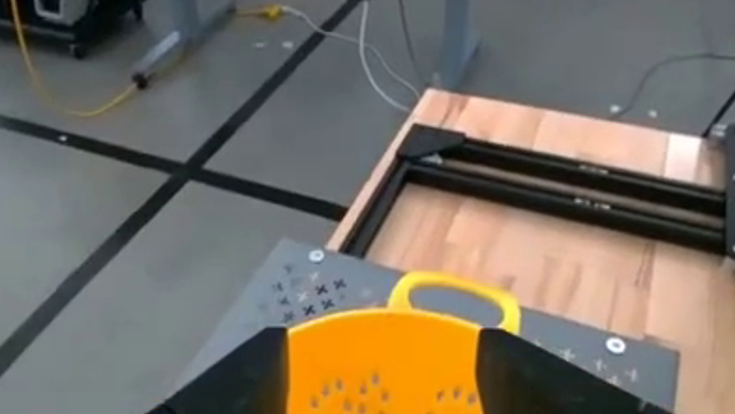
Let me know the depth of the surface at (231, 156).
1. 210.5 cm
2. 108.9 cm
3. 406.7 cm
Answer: 1.
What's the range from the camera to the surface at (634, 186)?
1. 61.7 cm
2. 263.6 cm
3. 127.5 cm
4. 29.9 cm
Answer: 1.
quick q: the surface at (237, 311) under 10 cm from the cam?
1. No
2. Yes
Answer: 1.
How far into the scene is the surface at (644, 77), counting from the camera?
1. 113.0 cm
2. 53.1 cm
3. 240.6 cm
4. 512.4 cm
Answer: 3.
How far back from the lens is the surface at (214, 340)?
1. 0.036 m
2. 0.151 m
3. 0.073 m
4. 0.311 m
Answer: 4.
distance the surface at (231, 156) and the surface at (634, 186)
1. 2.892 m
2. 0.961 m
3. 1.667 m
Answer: 3.
